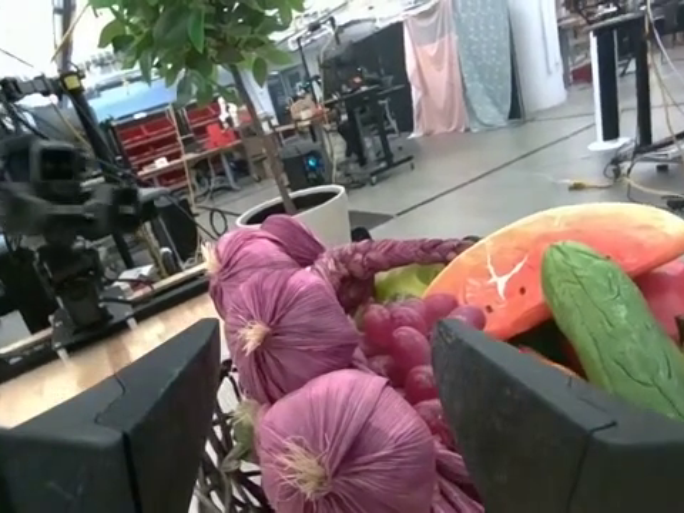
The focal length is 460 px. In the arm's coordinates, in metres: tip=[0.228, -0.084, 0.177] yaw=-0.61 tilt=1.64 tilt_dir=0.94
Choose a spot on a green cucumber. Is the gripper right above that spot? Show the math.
Green cucumber: at (631, 358)
Spot straight below the gripper: (372, 478)
Error right in the picture ≈ 0.106 m
Error up in the picture ≈ 0.058 m
Picture right, in the arm's axes = (cos(yaw), sin(yaw)) = (cos(-0.61), sin(-0.61)) = (0.820, -0.573)
Picture up, in the arm's axes = (-sin(yaw), cos(yaw)) = (0.573, 0.820)
Move = error right * picture right + error up * picture up = 0.106 * (0.820, -0.573) + 0.058 * (0.573, 0.820) = (0.120, -0.013) m
Goal = tip + move = (0.228, -0.084) + (0.120, -0.013) = (0.348, -0.097) m
Length of the move = sqrt(0.120^2 + (-0.013)^2) = 0.121 m
Lined up (within 0.02 m)? 0.121 >= 0.02, so no
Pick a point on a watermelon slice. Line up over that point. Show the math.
Watermelon slice: at (639, 234)
Spot straight below the gripper: (372, 478)
Error right in the picture ≈ 0.159 m
Error up in the picture ≈ 0.125 m
Picture right, in the arm's axes = (cos(yaw), sin(yaw)) = (cos(-0.61), sin(-0.61)) = (0.820, -0.573)
Picture up, in the arm's axes = (-sin(yaw), cos(yaw)) = (0.573, 0.820)
Move = error right * picture right + error up * picture up = 0.159 * (0.820, -0.573) + 0.125 * (0.573, 0.820) = (0.202, 0.011) m
Goal = tip + move = (0.228, -0.084) + (0.202, 0.011) = (0.430, -0.073) m
Length of the move = sqrt(0.202^2 + 0.011^2) = 0.202 m
Lined up before the move (within 0.02 m)? 0.202 >= 0.02, so no
